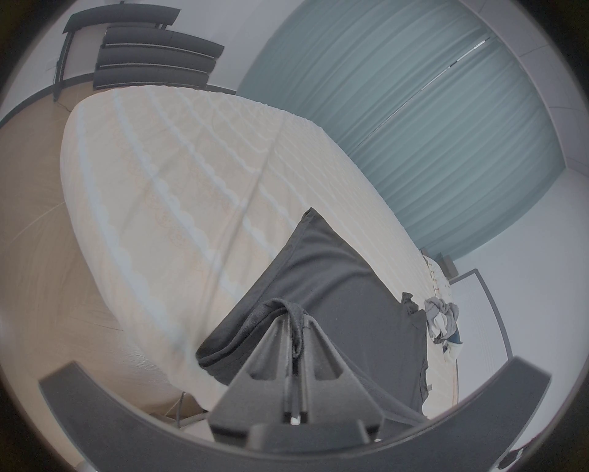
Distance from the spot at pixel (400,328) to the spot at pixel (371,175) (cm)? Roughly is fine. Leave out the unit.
151
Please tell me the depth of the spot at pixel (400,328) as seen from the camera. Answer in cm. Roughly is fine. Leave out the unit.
32
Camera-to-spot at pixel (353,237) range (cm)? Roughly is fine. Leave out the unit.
40
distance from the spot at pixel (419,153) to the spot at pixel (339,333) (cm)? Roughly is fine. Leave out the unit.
172
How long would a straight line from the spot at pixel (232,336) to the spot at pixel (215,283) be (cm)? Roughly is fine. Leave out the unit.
5
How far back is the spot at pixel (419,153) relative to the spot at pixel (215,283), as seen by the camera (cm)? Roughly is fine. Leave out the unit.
101
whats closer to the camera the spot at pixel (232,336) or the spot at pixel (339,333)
spot at pixel (232,336)
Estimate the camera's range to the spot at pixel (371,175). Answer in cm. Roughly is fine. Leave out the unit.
146
